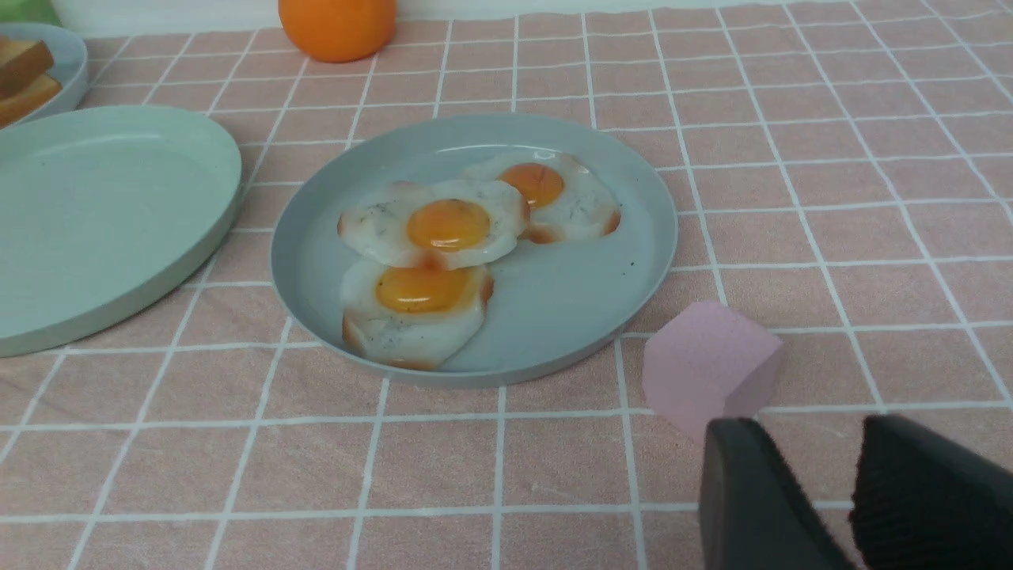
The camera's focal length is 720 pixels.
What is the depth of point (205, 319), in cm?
31.9
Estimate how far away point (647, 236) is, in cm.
33.3
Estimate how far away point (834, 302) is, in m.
0.297
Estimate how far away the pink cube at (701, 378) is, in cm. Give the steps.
Physical size: about 4.6 cm
Endpoints: (670, 421), (747, 318)
Size in the image = sqrt((747 - 670)^2 + (421 - 318)^2) = 129 px
Depth = focal length * physical size / size in the image = 720 * 4.6 / 129 = 25.7 cm
